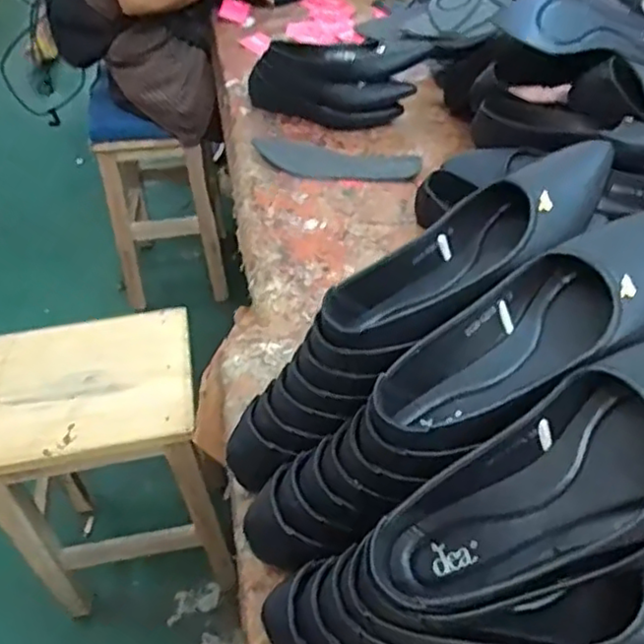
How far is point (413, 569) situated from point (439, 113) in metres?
0.84

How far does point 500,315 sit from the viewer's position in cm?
47.1

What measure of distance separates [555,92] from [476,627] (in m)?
0.80

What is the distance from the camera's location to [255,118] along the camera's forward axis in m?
1.11

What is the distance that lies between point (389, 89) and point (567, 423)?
78.2 cm

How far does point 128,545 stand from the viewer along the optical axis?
114.6 centimetres

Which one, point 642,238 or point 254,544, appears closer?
point 642,238

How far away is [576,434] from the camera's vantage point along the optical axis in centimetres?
39.3

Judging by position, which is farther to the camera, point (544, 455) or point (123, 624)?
point (123, 624)

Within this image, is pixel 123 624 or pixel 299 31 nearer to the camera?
pixel 123 624

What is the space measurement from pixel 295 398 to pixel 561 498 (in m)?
0.21

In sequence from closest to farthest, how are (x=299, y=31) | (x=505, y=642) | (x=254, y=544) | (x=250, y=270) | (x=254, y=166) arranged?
(x=505, y=642), (x=254, y=544), (x=250, y=270), (x=254, y=166), (x=299, y=31)

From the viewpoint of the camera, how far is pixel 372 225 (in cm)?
88.1

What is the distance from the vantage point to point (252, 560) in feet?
1.76

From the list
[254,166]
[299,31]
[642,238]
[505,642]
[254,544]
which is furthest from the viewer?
[299,31]

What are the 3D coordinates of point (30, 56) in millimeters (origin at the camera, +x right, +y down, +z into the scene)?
(-742, -675, 1677)

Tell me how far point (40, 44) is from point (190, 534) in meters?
1.27

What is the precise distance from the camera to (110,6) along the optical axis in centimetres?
140.9

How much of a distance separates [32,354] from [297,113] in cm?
58.1

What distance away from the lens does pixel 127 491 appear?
1.38m

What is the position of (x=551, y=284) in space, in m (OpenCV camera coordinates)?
(0.167, -0.027, 0.478)

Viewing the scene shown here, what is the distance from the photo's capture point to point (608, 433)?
0.38 meters

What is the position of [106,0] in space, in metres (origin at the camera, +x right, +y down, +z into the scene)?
(-0.451, -0.673, 1.382)
